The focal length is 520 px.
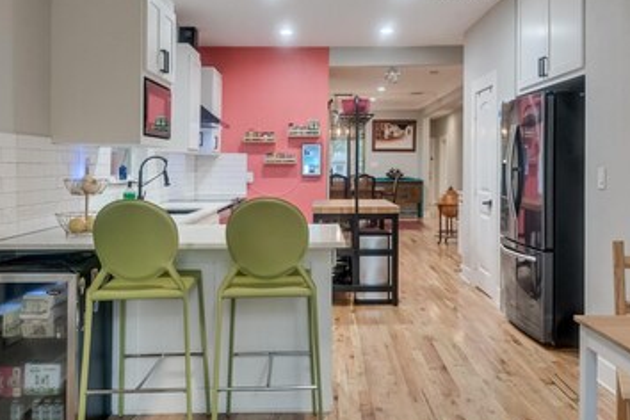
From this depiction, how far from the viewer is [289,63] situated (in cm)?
610

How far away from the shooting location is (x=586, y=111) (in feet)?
9.95

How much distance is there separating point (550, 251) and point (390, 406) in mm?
1596

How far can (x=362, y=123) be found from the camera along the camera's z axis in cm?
534

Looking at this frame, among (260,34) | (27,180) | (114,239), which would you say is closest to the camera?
(114,239)

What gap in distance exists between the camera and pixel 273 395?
274 cm

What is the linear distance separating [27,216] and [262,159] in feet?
12.1

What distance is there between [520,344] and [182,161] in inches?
148

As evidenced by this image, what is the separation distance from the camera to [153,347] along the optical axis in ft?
8.88

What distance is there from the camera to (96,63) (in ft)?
9.47

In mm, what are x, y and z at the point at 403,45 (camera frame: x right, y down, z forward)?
(1061, -1993, 6077)

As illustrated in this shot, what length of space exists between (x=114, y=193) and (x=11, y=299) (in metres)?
1.64

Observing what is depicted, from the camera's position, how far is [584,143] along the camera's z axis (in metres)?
3.25

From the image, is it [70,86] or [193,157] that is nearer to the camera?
[70,86]

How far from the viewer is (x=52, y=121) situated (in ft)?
9.56

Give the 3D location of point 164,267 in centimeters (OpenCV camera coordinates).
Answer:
(-63, 23, 221)

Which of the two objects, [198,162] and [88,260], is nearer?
[88,260]

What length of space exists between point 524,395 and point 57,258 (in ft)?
8.11

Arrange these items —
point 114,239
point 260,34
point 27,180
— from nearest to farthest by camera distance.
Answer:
point 114,239 < point 27,180 < point 260,34

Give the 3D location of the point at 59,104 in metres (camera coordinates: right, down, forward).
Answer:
(-1.43, -0.60, 2.90)

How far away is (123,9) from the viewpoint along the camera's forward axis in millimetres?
2865

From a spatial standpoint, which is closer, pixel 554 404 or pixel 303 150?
pixel 554 404

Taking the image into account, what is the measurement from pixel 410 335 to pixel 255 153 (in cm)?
321
